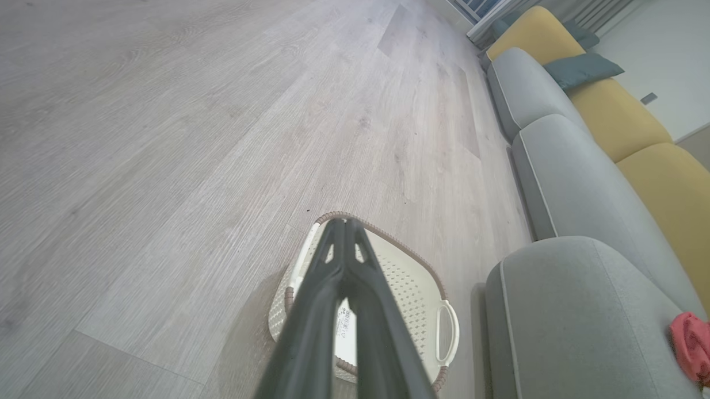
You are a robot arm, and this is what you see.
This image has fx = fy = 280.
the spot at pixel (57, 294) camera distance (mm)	365
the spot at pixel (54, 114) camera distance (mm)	476
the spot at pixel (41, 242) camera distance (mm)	383
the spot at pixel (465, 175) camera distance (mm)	1276
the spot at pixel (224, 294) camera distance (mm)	484
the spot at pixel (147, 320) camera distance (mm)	406
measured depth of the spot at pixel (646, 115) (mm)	1803
